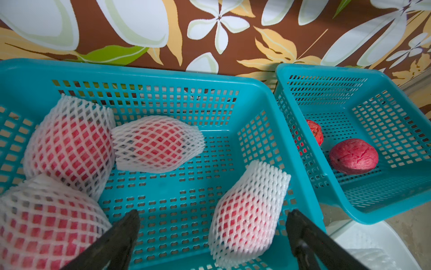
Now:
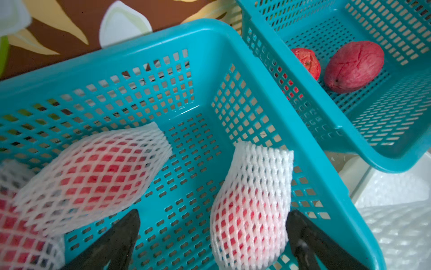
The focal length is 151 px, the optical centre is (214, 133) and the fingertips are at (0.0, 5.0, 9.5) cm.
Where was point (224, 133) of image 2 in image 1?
[241, 157]
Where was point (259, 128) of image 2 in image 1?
[270, 157]
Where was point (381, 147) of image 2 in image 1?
[356, 206]
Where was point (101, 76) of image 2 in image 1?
[176, 85]
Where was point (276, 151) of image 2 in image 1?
[279, 170]
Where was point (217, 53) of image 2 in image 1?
[255, 101]
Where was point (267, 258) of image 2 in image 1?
[255, 246]
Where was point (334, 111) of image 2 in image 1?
[326, 166]
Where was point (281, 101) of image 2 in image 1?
[291, 143]
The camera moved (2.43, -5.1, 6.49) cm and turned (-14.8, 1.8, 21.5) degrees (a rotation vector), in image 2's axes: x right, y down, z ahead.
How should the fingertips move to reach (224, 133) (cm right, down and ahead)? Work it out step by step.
In image 1: (241, 157)
Lens distortion: small, but non-square pixels can throw off triangulation
Estimated depth ≈ 22.5 cm
Right of the camera = (x - centre x) × depth / focal length = (224 - 214) × 22.5 / 151 = 1.5 cm
Down from the camera = (y - centre y) × depth / focal length = (133 - 133) × 22.5 / 151 = 0.0 cm
From the fingertips = (right, down, depth) - fingertips = (1.5, 0.0, 22.5) - (0.0, 5.0, 9.5) = (1.5, -5.0, 13.0) cm
If I closed now, would that point be between the fingertips? no
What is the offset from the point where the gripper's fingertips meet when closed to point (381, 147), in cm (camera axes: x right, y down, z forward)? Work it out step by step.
In image 1: (356, 206)
Lens distortion: small, but non-square pixels can throw off triangulation
Estimated depth ≈ 16.1 cm
Right of the camera = (x - centre x) × depth / focal length = (381 - 214) × 16.1 / 151 = 17.8 cm
Down from the camera = (y - centre y) × depth / focal length = (147 - 133) × 16.1 / 151 = 1.5 cm
From the fingertips = (right, down, depth) - fingertips = (17.8, 1.5, 16.1) - (0.0, 5.0, 9.5) = (17.8, -3.5, 6.6) cm
If I closed now, would that point be between the fingertips? no
